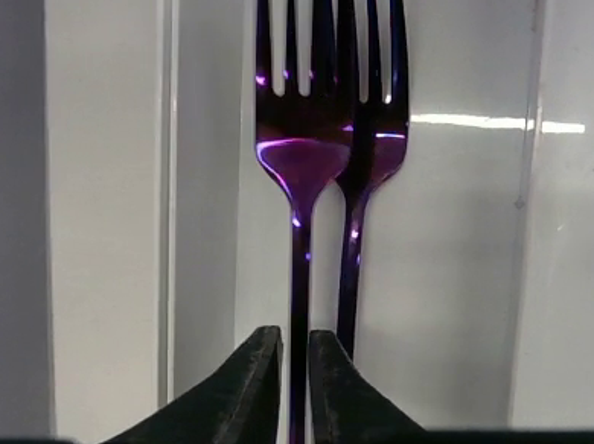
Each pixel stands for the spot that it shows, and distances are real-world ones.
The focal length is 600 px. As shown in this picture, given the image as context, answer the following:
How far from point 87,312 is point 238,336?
54 millimetres

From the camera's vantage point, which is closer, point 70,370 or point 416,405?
point 416,405

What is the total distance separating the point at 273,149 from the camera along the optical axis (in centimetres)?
16.3

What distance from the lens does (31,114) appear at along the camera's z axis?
0.203m

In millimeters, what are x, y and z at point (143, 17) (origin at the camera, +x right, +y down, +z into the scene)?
(-45, -60, 183)

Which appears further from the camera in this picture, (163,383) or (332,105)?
(163,383)

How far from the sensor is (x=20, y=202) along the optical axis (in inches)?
8.13

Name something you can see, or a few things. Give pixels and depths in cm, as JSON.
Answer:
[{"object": "purple fork", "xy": [300, 158], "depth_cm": 16.1}]

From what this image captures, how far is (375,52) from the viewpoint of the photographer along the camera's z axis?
0.501 ft

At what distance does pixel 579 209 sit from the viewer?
0.146 metres

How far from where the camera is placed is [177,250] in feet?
0.593

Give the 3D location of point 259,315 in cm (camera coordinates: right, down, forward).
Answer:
(-1.1, 2.7, 17.2)

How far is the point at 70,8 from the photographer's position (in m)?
0.191

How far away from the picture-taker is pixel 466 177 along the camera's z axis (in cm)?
15.3

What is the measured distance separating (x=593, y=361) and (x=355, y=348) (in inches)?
2.42

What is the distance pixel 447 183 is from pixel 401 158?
1.3 centimetres

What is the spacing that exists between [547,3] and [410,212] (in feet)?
0.198

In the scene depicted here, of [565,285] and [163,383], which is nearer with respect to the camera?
[565,285]
